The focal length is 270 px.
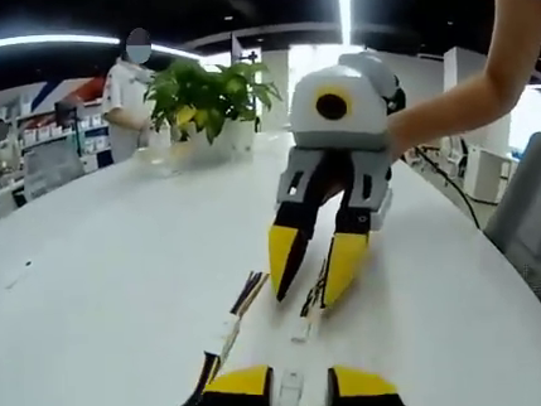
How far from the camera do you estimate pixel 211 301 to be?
7.37 inches

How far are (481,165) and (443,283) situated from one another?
12.210 ft

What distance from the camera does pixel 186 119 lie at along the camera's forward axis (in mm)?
606

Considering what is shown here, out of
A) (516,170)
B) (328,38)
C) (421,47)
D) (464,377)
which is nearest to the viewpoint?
(464,377)

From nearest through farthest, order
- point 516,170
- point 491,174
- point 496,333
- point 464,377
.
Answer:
point 464,377, point 496,333, point 516,170, point 491,174

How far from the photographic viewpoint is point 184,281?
213mm

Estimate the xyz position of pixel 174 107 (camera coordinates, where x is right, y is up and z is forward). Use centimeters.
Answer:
(-25.8, 25.8, 64.7)

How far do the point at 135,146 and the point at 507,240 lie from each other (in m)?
1.575

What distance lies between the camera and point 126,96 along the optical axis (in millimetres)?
1249

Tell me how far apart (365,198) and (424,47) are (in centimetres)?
599.0

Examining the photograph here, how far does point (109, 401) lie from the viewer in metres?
0.098

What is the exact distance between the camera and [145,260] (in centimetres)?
25.2

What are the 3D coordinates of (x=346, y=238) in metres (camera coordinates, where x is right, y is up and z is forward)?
(0.047, -0.022, 0.162)

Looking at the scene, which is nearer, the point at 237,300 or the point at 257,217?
the point at 237,300

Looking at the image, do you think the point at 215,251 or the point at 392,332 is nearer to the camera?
the point at 392,332

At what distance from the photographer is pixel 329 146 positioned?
21.5cm

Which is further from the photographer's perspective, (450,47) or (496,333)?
(450,47)

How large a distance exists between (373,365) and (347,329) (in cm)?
3.3

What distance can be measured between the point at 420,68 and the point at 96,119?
691.8 centimetres

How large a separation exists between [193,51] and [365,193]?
269.60 inches

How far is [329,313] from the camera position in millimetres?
169

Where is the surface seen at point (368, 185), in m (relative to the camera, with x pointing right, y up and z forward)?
(0.072, 0.014, 0.188)

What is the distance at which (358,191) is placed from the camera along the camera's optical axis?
18.4 centimetres
